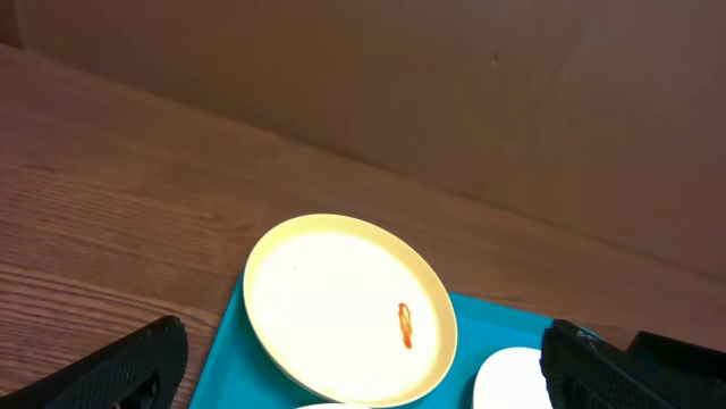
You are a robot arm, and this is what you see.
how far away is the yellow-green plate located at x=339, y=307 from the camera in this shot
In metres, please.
0.31 m
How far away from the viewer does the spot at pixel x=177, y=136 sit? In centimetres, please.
47 cm
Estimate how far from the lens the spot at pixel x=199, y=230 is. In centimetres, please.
35 cm
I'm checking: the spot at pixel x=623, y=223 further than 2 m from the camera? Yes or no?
No
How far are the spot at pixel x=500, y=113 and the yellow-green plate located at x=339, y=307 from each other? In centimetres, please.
43 cm
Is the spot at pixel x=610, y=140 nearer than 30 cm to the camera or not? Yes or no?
No
